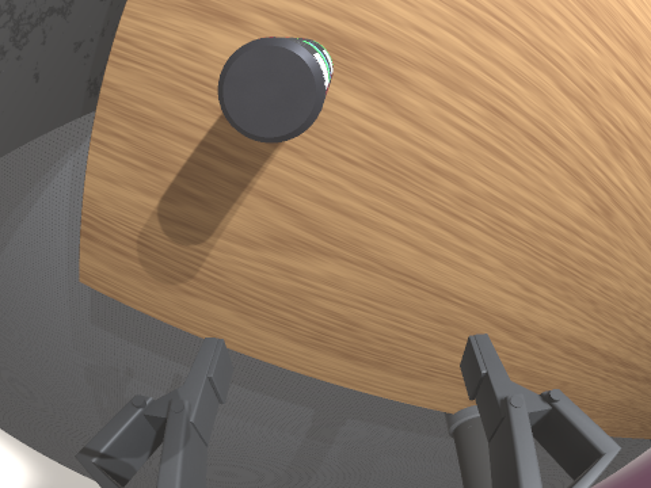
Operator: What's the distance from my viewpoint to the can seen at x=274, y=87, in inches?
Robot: 6.2 in, roughly.
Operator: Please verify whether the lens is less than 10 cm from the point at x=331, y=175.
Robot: No
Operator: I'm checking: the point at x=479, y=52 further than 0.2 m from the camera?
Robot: Yes
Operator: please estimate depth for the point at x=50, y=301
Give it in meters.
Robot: 1.393 m from the camera.
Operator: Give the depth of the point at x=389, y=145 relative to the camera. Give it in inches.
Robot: About 12.0 in from the camera.
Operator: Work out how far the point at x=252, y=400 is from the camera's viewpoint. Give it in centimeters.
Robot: Roughly 164.9 cm.
